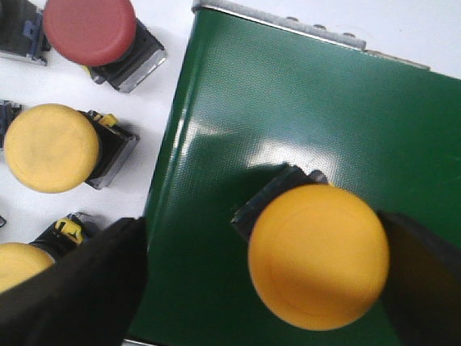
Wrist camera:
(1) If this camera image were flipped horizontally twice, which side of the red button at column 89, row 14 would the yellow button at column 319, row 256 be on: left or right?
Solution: Right
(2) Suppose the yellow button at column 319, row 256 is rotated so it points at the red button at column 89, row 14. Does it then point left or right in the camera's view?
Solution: Left
